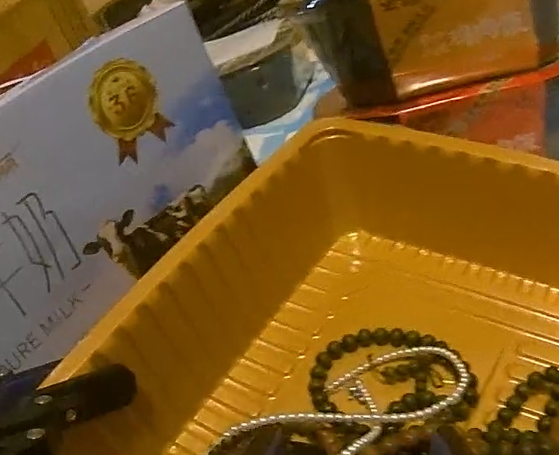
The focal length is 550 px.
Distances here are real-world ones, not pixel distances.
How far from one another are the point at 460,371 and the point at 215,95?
237mm

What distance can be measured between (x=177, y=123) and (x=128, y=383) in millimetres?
175

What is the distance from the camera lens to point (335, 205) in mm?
354

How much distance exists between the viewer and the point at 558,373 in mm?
237

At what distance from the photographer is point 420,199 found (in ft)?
1.06

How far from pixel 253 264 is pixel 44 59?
758 millimetres

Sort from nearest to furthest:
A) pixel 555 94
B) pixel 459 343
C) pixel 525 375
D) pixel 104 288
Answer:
pixel 525 375, pixel 459 343, pixel 104 288, pixel 555 94

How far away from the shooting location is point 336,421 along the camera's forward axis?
250 millimetres

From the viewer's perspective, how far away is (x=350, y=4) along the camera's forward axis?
1.101 feet

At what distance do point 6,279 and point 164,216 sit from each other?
11.0cm

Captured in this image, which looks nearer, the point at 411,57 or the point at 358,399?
the point at 358,399

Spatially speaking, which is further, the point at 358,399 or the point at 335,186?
the point at 335,186

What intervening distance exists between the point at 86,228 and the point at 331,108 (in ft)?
0.69

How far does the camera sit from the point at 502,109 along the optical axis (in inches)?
14.23

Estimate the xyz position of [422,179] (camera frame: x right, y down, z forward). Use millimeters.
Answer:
(81, -28, 316)

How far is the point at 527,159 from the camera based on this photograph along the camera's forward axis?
28.0 cm

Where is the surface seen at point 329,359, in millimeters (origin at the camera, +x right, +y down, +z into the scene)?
(26, 69, 287)

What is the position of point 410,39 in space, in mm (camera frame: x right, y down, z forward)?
(82, -126, 350)

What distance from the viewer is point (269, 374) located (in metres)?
0.29

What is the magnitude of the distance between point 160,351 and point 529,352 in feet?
0.61

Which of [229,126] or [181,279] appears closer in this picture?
[181,279]

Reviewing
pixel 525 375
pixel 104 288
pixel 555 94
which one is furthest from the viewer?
pixel 555 94

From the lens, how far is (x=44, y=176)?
290 mm
